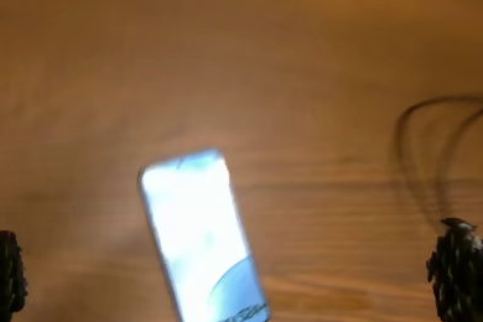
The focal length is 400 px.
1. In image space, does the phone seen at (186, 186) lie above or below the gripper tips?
Above
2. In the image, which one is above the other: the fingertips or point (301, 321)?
The fingertips
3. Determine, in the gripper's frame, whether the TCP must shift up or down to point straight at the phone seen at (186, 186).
down
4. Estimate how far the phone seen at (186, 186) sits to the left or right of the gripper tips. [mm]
left: 27
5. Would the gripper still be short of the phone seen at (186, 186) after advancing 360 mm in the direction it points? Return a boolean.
False
